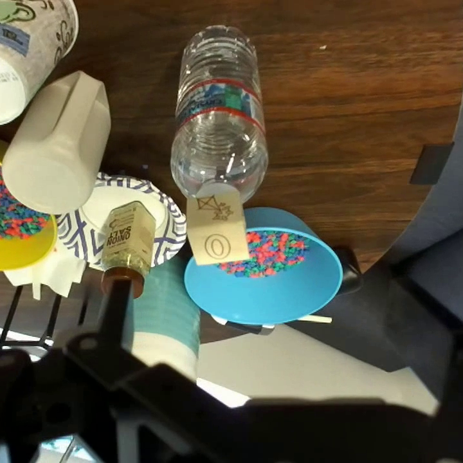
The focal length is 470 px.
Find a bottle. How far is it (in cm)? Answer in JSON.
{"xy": [220, 146], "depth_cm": 28.7}
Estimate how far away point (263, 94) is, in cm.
43.8
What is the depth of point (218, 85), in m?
0.318
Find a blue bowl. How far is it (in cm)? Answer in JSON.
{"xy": [271, 299], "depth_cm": 60.0}
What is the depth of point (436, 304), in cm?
13.3
